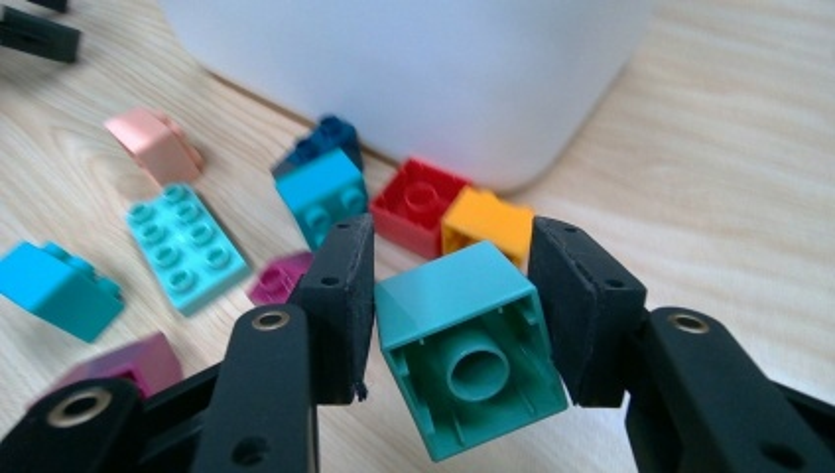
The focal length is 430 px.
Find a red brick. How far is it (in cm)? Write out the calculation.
Pixel: (418, 202)
Endpoints: (398, 243), (433, 166)
Span in pixels = √((433 - 398)² + (243 - 166)²) = 85 px
Physical span ≈ 3.6 cm
Distance from the camera = focal length × physical span / span in pixels = 430 × 3.6 / 85 = 18.2 cm
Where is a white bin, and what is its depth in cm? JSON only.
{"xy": [414, 67], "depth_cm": 14.7}
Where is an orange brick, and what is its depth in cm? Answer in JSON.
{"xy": [483, 223], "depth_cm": 15.3}
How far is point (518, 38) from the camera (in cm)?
12.4
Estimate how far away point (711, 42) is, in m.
0.258
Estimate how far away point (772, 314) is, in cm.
15.9
